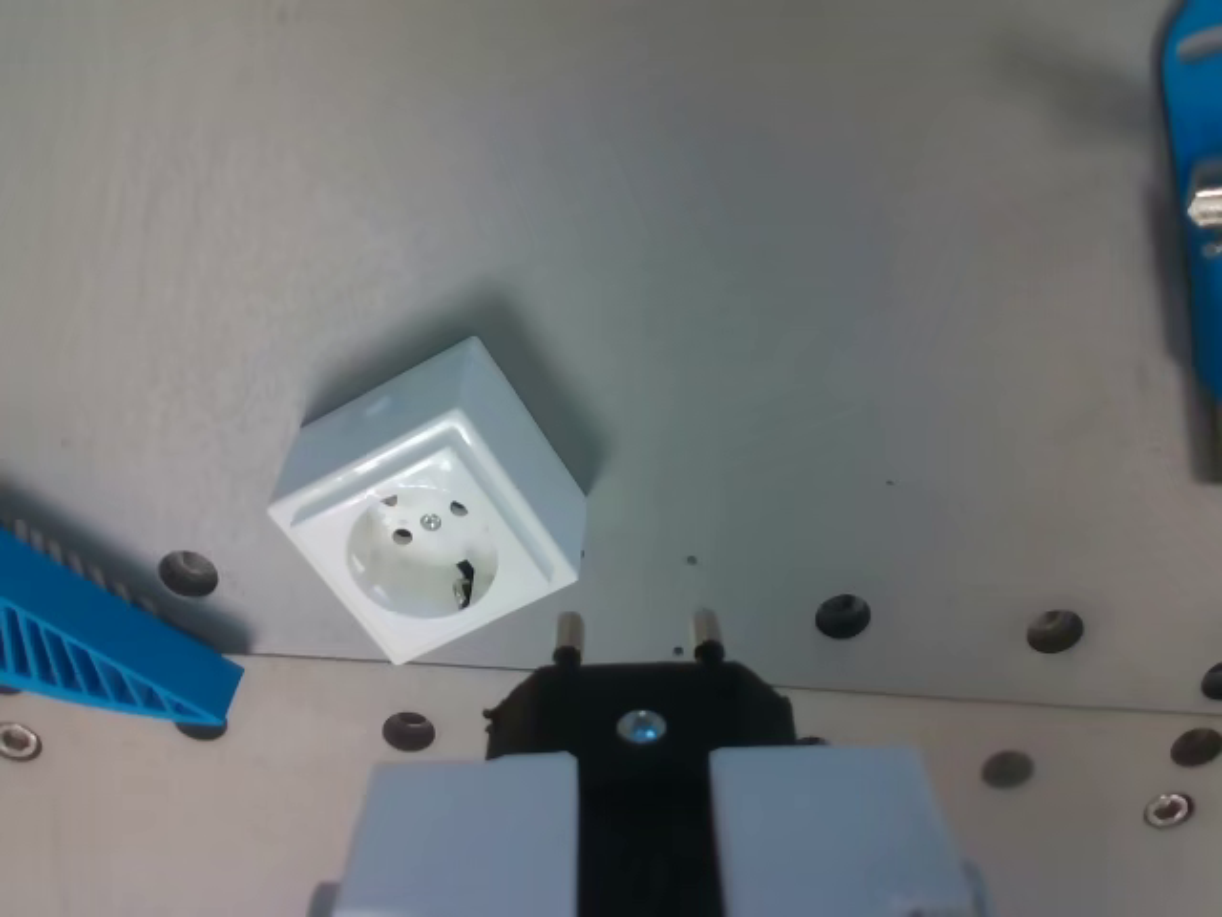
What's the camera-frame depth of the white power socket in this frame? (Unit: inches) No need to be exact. 12
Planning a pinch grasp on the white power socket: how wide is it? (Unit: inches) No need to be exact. 3
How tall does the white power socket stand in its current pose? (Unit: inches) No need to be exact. 2
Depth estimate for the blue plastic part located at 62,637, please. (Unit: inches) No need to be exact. 13
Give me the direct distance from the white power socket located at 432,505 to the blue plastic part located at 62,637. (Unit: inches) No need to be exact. 5
